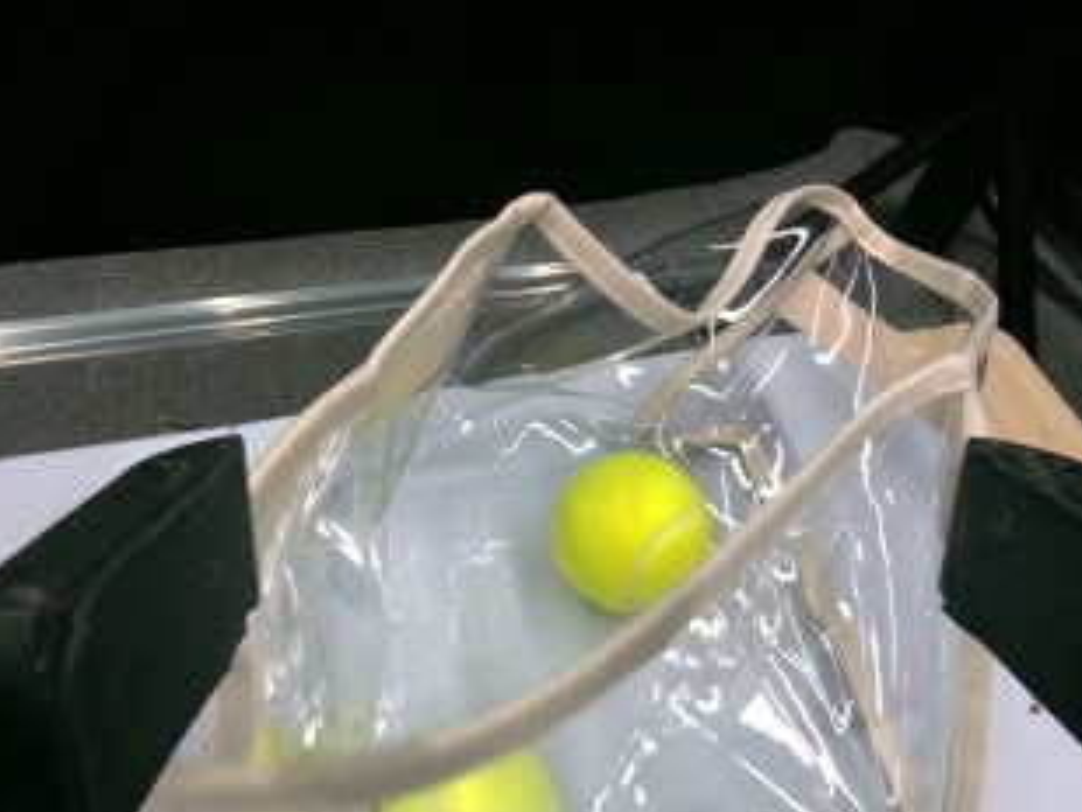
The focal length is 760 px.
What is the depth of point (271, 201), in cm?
119.2
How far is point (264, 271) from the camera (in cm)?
135.0
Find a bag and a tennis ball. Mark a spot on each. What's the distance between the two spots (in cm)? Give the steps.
Bag: pixel (761, 708), depth ~ 31.9 cm
Tennis ball: pixel (632, 526), depth ~ 31.1 cm
Gap in the image plane ~ 9.6 cm
Depth gap = 31.9 - 31.1 = 0.8 cm
Straight-line distance = sqrt(gap in the image plane**2 + depth gap**2) = sqrt(9.6**2 + 0.8**2) = 9.6 cm
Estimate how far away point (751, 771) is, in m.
0.304
